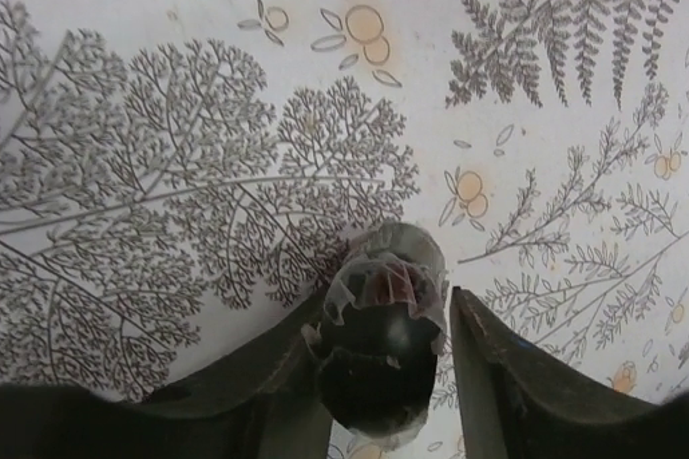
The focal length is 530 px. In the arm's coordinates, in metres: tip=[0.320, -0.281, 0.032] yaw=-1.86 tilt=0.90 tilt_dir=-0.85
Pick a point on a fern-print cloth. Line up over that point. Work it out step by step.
Fern-print cloth: pixel (590, 97)
Going straight down, the gripper lands at: (374, 290)
Gap right in the picture ~ 0.090 m
Gap up in the picture ~ 0.062 m
Picture right, in the arm's axes = (cos(yaw), sin(yaw)) = (cos(-1.86), sin(-1.86)) = (-0.285, -0.958)
Picture up, in the arm's axes = (-sin(yaw), cos(yaw)) = (0.958, -0.285)
Move = gap right * picture right + gap up * picture up = 0.090 * (-0.285, -0.958) + 0.062 * (0.958, -0.285) = (0.034, -0.104) m
Target = tip + move = (0.320, -0.281) + (0.034, -0.104) = (0.354, -0.385) m
Length of the move = sqrt(0.034**2 + (-0.104)**2) = 0.109 m
Already lined up (within 0.02 m)? 0.109 >= 0.02, so no
